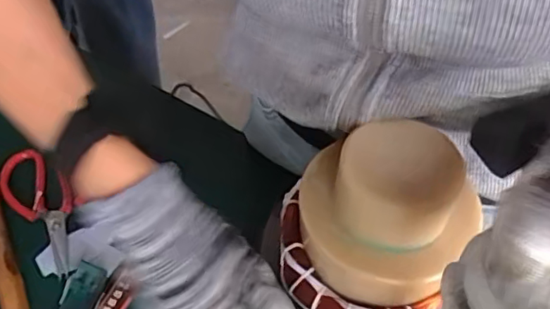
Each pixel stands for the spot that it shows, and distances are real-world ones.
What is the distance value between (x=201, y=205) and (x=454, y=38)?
17.9 centimetres

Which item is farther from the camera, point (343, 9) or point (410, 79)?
point (410, 79)

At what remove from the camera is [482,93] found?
0.30 m

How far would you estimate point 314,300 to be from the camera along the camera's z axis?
0.35 m

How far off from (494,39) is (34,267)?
0.46 meters

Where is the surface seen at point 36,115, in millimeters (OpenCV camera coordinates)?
(-139, -23, 333)

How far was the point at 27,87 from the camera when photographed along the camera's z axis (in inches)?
13.09

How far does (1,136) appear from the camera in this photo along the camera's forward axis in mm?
616

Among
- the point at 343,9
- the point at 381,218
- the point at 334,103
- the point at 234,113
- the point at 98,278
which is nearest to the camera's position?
the point at 343,9

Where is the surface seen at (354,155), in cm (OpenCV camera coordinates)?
(4.6, 0.1, 32.1)

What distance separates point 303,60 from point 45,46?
15.6 centimetres

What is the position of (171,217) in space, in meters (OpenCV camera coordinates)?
(-0.060, 0.037, 0.326)

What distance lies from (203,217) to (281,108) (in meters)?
0.10

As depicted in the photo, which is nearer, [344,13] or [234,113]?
[344,13]

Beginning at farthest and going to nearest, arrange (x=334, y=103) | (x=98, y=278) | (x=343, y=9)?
(x=98, y=278), (x=334, y=103), (x=343, y=9)

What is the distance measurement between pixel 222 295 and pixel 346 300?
0.08 metres

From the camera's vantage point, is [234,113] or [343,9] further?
[234,113]

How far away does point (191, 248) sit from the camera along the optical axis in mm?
324

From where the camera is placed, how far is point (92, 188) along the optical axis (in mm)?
334

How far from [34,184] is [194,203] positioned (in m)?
0.32

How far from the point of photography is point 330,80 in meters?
0.34

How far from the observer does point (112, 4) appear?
40.03 inches

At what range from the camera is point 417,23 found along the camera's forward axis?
9.23 inches
